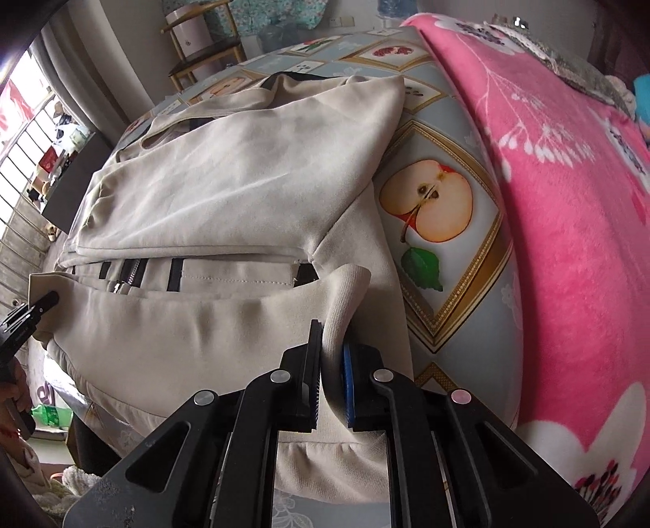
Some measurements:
Operator: The point at x=481, y=323 vs the point at x=515, y=176: is the first one farther from the camera?
Robot: Nope.
Operator: Work out how far the point at x=239, y=145 is from the camera's viewpoint.
Robot: Approximately 0.199 m.
Operator: Calculate the distance from the point at x=481, y=323 to the point at x=515, y=176.
Robot: Approximately 0.146 m.
Operator: What depth would a depth sensor at the camera report for the point at x=148, y=289?
Robot: Approximately 0.174 m.
Operator: Straight-line distance, the point at x=148, y=289 to the point at x=239, y=145?
Robot: Approximately 0.152 m.
Operator: hey which is further back, the point at x=323, y=145 or the point at x=218, y=347
Robot: The point at x=323, y=145.
